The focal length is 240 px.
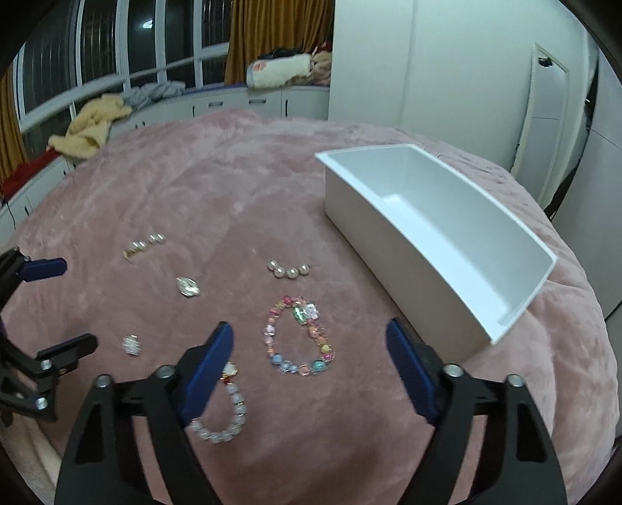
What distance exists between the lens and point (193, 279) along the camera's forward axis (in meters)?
0.256

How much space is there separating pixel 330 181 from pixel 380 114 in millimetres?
1076

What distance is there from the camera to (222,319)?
0.226m

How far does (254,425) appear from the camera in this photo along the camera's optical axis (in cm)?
16.4

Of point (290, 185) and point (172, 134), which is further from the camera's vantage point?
point (172, 134)

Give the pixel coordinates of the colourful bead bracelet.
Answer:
(299, 336)

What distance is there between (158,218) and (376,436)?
38.0 centimetres

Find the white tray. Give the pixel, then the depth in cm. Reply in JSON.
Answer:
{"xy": [392, 248], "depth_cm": 21.7}

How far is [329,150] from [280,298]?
1.318 ft

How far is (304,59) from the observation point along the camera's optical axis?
1167 millimetres

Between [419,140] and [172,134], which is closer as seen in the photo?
[172,134]

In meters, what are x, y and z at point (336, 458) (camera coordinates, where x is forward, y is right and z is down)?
(0.145, 0.021, 0.167)

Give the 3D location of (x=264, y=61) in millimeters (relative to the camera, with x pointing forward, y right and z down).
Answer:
(1190, -319, -1336)

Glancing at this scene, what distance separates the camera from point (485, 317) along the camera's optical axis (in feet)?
0.424

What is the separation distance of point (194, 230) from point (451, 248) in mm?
371

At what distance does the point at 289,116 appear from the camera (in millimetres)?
1444

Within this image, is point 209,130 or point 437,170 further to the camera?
point 209,130

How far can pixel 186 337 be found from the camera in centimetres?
20.9

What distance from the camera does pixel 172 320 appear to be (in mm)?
219
